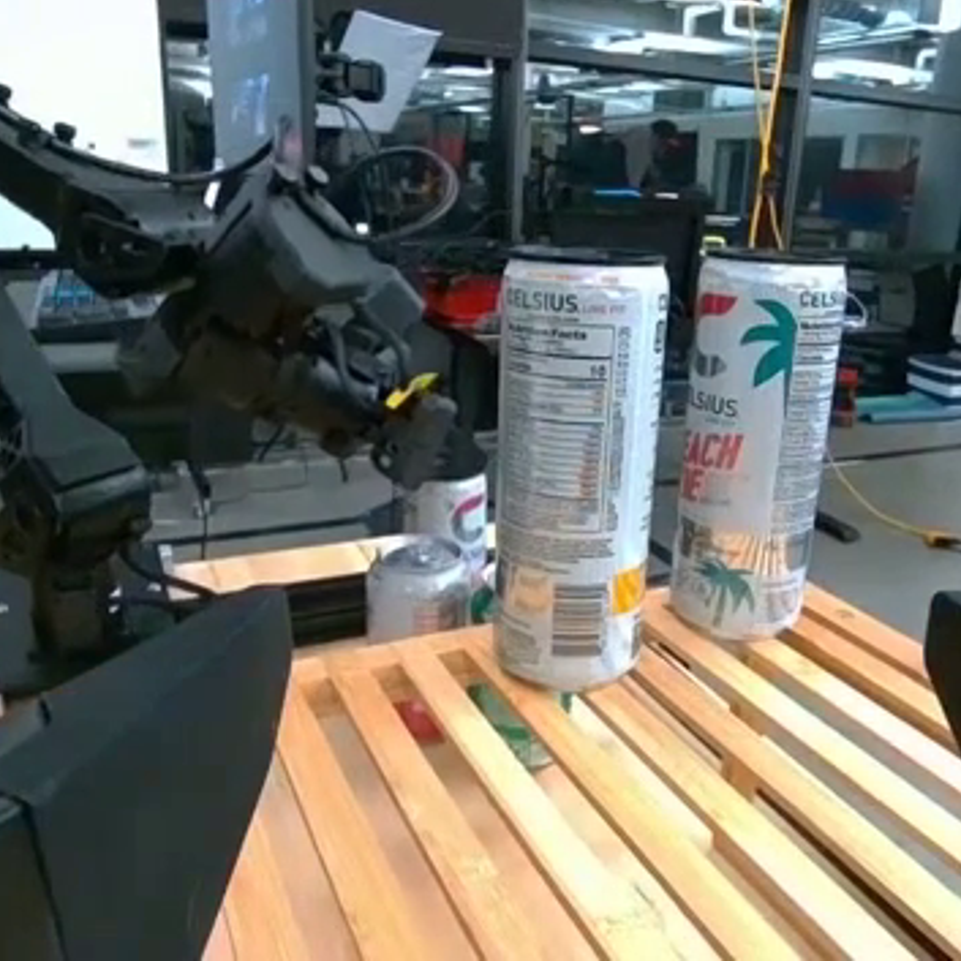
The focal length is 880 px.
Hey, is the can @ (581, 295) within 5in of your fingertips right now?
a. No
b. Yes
a
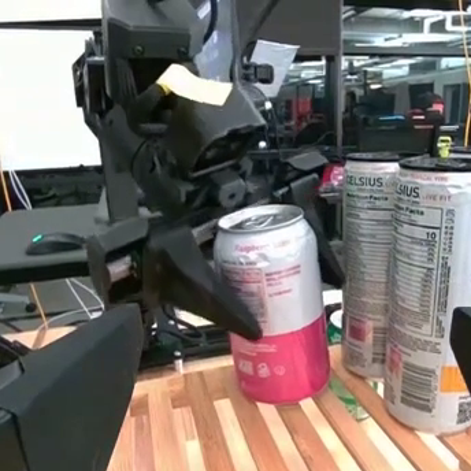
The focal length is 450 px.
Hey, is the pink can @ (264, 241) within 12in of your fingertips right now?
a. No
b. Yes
b
